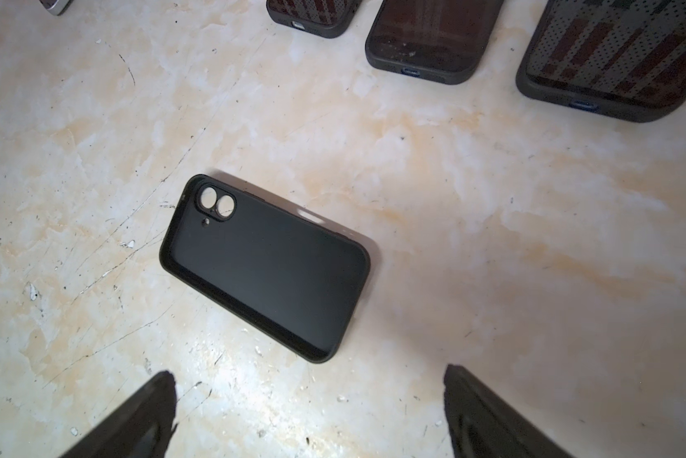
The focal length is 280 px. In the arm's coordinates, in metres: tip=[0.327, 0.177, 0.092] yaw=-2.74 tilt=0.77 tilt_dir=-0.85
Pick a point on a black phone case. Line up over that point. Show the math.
Black phone case: at (284, 272)
Going straight down, the gripper lands at: (344, 357)
Error right in the image ≈ -0.039 m
Error up in the image ≈ 0.049 m
Image right, in the arm's axes = (cos(yaw), sin(yaw)) = (cos(-2.74), sin(-2.74)) = (-0.920, -0.391)
Image up, in the arm's axes = (-sin(yaw), cos(yaw)) = (0.391, -0.920)
Move = error right × image right + error up × image up = -0.039 × (-0.920, -0.391) + 0.049 × (0.391, -0.920) = (0.055, -0.030) m
New position = tip + move = (0.327, 0.177) + (0.055, -0.030) = (0.382, 0.147) m
Distance to move = √(0.055² + (-0.030)²) = 0.063 m
Lined up to begin with (within 0.02 m)? 0.063 ≥ 0.02, so no
